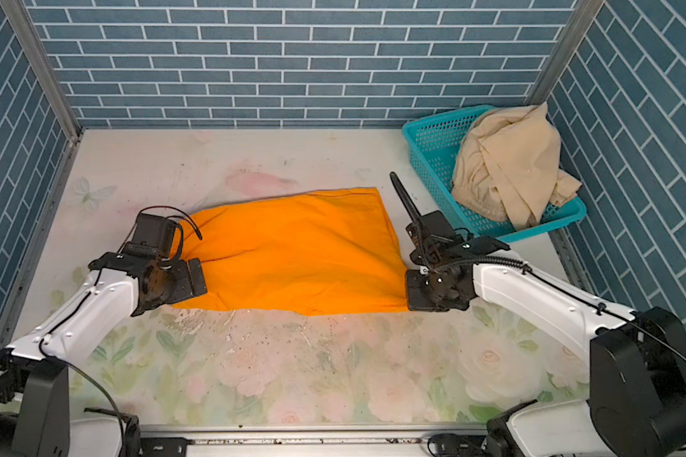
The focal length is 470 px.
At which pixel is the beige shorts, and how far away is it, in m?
(508, 162), 1.023 m
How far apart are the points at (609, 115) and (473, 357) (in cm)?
55.7
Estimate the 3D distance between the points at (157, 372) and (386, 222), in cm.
55.8
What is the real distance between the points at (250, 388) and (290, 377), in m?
0.07
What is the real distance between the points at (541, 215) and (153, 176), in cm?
87.9
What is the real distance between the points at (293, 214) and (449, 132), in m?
0.45
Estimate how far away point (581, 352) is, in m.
0.46
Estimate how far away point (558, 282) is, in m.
0.55
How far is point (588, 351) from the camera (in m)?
0.46
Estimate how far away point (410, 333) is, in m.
0.90
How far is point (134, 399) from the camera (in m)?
0.82
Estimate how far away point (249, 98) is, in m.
1.21
